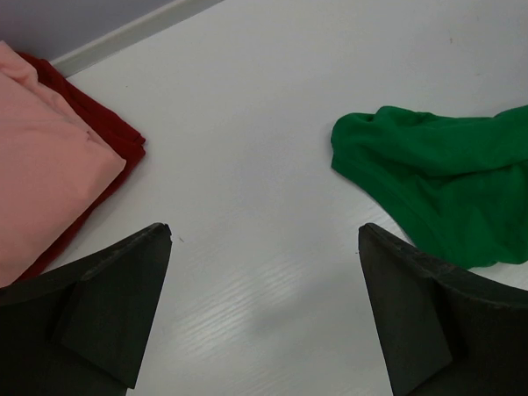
my fingertips and the green cloth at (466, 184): how far apart? Answer in a sentence.
The separation between the fingertips and the green cloth measures 0.231 m.
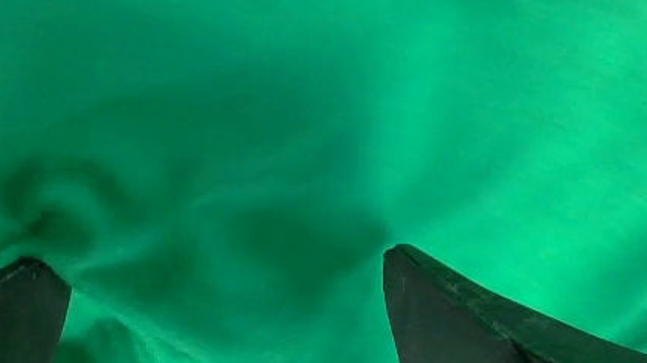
my fingertips and the green cloth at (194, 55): how far apart? Answer in a sentence.
The separation between the fingertips and the green cloth measures 0.050 m.
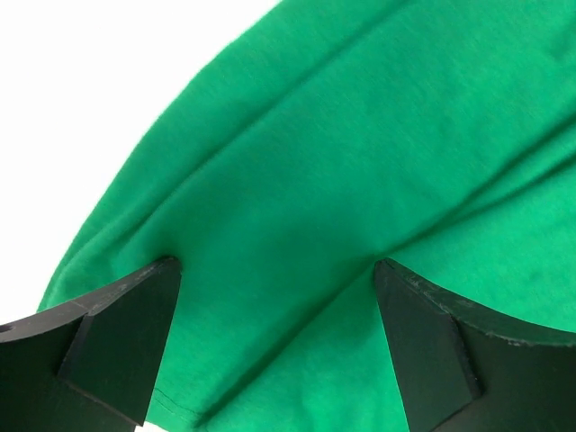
my fingertips and the green cloth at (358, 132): how far apart? Answer in a sentence.
The separation between the fingertips and the green cloth measures 0.061 m.
